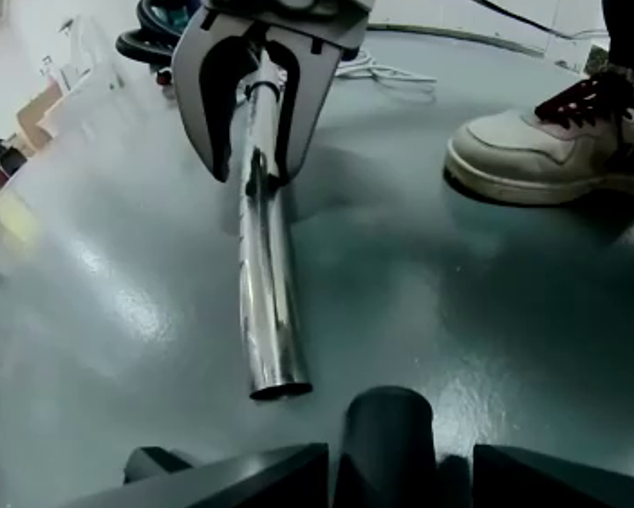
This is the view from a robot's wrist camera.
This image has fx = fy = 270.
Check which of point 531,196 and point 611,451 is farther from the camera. Point 531,196.
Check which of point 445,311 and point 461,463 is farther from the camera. Point 445,311.
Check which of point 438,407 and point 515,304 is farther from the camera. Point 515,304.
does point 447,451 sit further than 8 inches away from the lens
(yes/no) No.
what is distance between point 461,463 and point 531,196 Roughly 8.4 inches.
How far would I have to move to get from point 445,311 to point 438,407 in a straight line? Roughly 2.3 inches.
